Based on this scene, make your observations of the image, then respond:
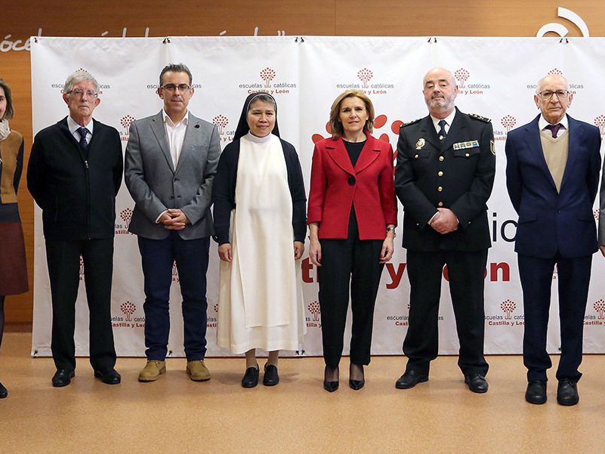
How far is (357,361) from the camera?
4.16m

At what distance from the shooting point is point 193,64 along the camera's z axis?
16.1ft

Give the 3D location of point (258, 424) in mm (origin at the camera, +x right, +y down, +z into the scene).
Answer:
(-210, 941, 3434)

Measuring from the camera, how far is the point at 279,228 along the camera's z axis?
4131mm

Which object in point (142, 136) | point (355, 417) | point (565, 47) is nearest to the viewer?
point (355, 417)

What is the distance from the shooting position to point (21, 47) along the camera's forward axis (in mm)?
5723

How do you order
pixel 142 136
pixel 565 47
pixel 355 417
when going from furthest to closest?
1. pixel 565 47
2. pixel 142 136
3. pixel 355 417

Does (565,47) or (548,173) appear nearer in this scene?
(548,173)

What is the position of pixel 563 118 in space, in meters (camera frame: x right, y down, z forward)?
(1.40, -0.58, 3.99)

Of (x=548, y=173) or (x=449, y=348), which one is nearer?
(x=548, y=173)

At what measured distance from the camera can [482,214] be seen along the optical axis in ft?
13.4

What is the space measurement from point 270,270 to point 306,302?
3.43 ft

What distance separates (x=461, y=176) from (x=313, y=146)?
1313mm

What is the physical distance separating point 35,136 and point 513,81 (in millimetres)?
3243

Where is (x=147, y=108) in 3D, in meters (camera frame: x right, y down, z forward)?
(-1.08, -0.83, 4.94)

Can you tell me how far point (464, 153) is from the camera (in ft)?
13.4

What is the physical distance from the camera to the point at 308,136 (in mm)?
5034

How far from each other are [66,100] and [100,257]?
948mm

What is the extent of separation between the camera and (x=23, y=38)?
5712 millimetres

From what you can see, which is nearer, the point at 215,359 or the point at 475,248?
the point at 475,248

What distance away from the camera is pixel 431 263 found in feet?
13.7

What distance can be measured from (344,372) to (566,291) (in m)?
1.42

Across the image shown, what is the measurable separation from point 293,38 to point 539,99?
5.87ft
